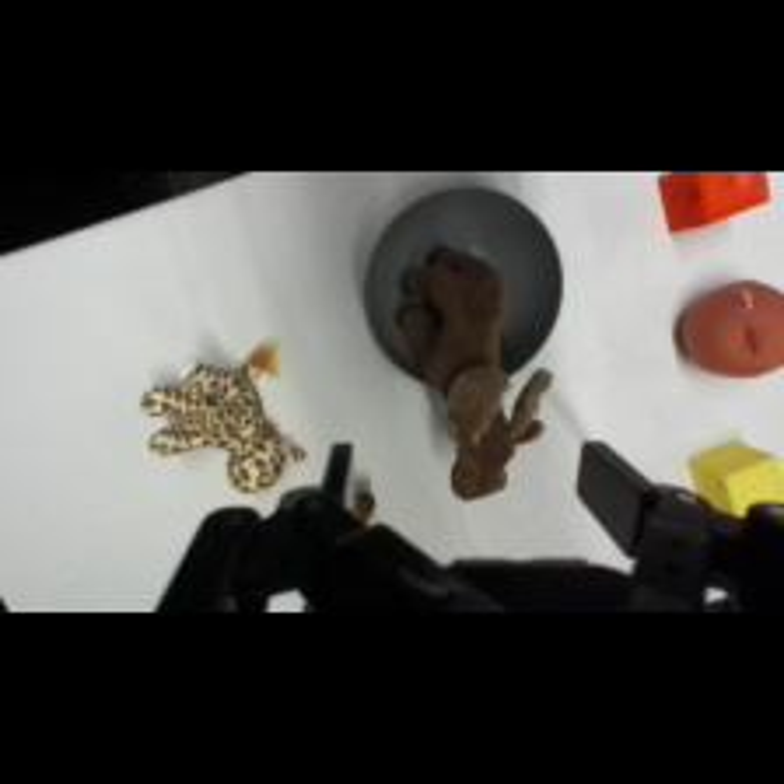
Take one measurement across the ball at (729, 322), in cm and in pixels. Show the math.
True span ≈ 8.6 cm
Edges: (729, 285), (729, 376)
Span in pixels = 376 - 285 = 91 px
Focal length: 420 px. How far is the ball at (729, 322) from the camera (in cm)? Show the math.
Depth = focal length × true span / span in pixels = 420 × 8.6 / 91 = 39.7 cm
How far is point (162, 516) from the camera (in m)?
0.470
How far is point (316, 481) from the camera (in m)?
0.470
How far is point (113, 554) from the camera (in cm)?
47.7
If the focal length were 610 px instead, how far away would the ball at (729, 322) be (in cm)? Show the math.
Depth = focal length × true span / span in pixels = 610 × 8.6 / 91 = 57.6 cm
